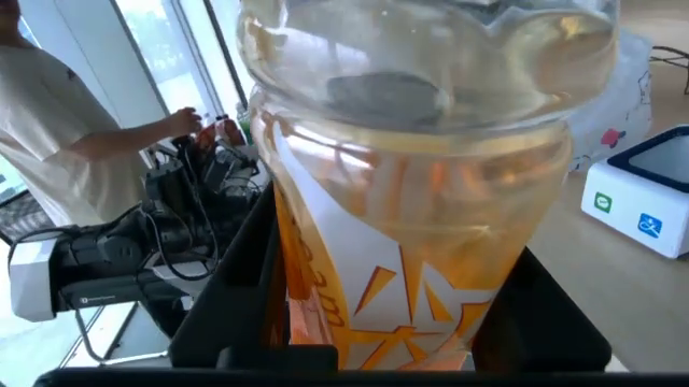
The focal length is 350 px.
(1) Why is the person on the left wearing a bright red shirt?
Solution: The shirt is pale, not bright red.
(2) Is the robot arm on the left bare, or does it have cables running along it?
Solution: It has dark cables looping along it.
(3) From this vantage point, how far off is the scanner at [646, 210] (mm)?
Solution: 296 mm
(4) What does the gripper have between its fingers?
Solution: It is holding a clear plastic bottle with an orange and white label.
